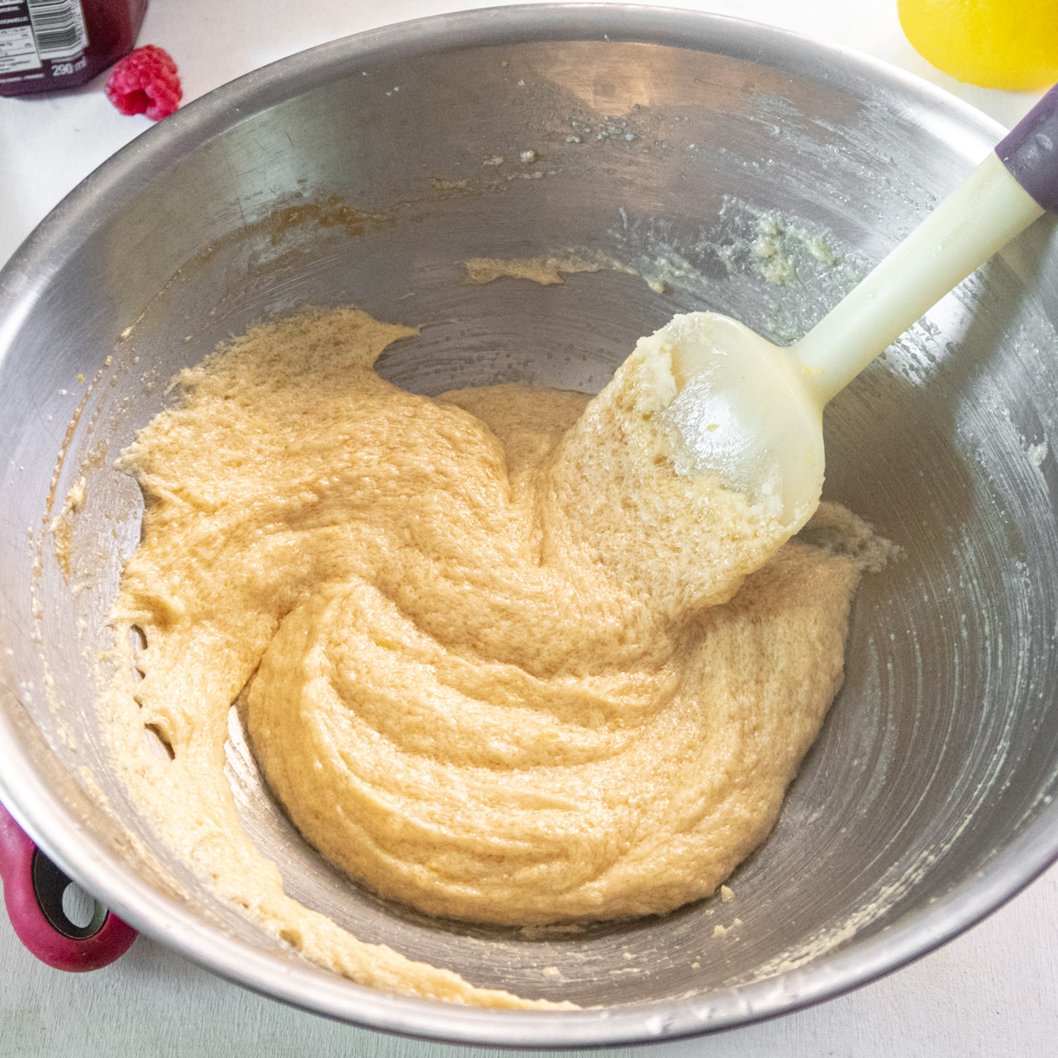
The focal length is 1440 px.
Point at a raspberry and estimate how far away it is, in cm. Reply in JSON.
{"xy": [145, 83], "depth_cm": 43.0}
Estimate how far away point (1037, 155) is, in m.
0.34
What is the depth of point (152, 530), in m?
0.39
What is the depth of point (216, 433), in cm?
39.7
